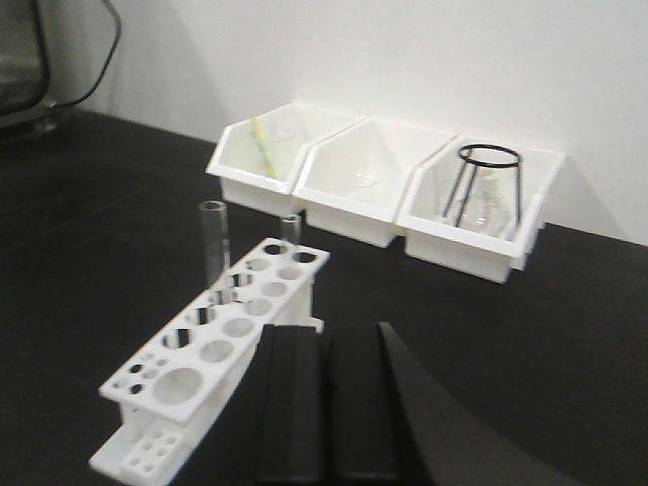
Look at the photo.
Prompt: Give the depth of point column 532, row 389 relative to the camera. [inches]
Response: 19.6

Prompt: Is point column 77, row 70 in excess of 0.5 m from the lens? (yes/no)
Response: yes

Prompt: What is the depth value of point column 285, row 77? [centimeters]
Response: 93.5

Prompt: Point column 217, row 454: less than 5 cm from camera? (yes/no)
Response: no

